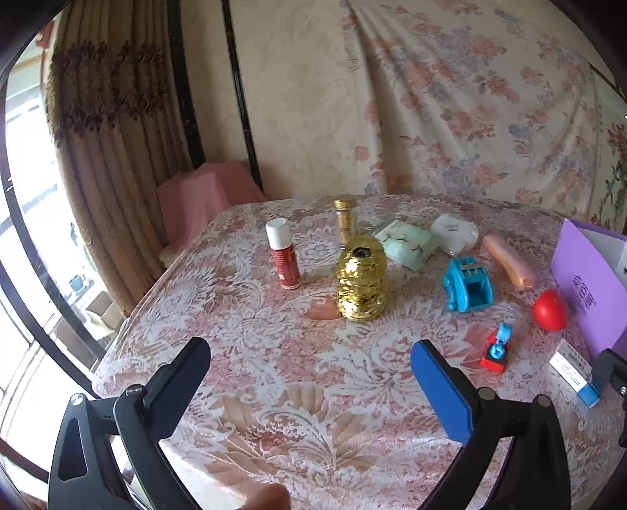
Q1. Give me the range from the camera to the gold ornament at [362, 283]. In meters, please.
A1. 0.295 m.

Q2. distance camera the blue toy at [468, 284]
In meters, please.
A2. 0.277 m.

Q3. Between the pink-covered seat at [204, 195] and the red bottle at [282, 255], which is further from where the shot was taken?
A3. The pink-covered seat.

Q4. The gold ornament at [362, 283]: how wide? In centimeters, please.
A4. 6.7 cm.

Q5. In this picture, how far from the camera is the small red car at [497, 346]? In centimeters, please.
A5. 19.7 cm.

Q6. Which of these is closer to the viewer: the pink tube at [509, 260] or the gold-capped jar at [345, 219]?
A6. The pink tube.

